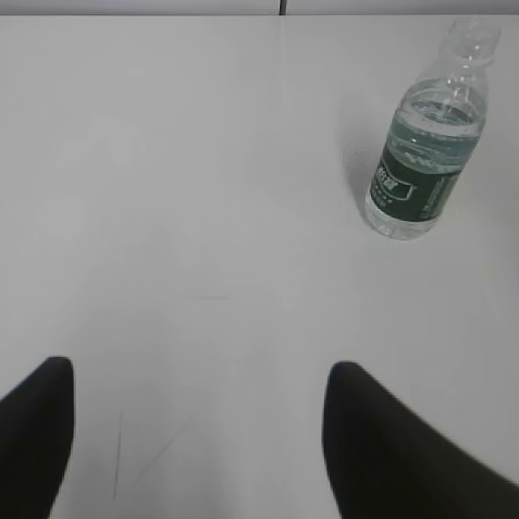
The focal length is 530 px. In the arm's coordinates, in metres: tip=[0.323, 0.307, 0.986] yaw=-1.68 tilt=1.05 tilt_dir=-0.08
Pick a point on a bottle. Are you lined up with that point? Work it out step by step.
Bottle: at (424, 146)
Where the gripper would land if lowered vertically: below the picture
Offset right in the picture ~ 0.147 m
Offset up in the picture ~ 0.243 m
Picture right, in the arm's axes = (cos(yaw), sin(yaw)) = (cos(-1.68), sin(-1.68)) = (-0.109, -0.994)
Picture up, in the arm's axes = (-sin(yaw), cos(yaw)) = (0.994, -0.109)
Move = offset right * picture right + offset up * picture up = 0.147 * (-0.109, -0.994) + 0.243 * (0.994, -0.109) = (0.226, -0.173) m
New position = tip + move = (0.323, 0.307) + (0.226, -0.173) = (0.549, 0.134) m
Length of the move = sqrt(0.226**2 + (-0.173)**2) = 0.285 m
Lined up (within 0.02 m)? 0.285 >= 0.02, so no
